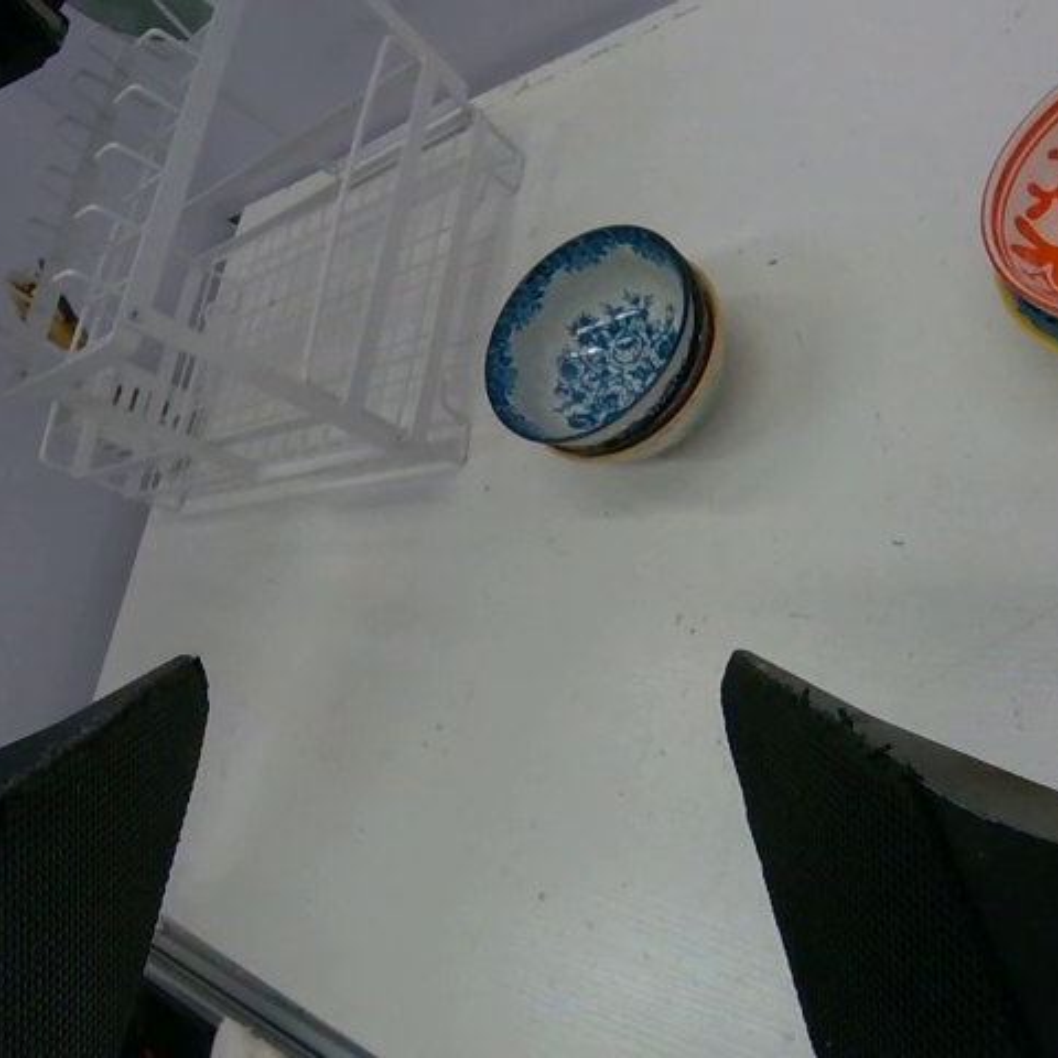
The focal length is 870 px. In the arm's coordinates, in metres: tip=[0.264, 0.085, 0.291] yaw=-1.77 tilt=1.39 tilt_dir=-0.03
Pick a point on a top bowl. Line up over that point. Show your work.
Top bowl: pixel (596, 329)
Spot straight below the gripper: (951, 814)
Gap right in the image ≈ -0.111 m
Gap up in the image ≈ 0.263 m
Image right, in the arm's axes = (cos(yaw), sin(yaw)) = (cos(-1.77), sin(-1.77)) = (-0.198, -0.980)
Image up, in the arm's axes = (-sin(yaw), cos(yaw)) = (0.980, -0.198)
Move = gap right * image right + gap up * image up = -0.111 * (-0.198, -0.980) + 0.263 * (0.980, -0.198) = (0.280, 0.057) m
Target = tip + move = (0.264, 0.085) + (0.280, 0.057) = (0.544, 0.142) m
Distance to move = sqrt(0.280^2 + 0.057^2) = 0.286 m
Lined up already (within 0.02 m)? 0.286 >= 0.02, so no
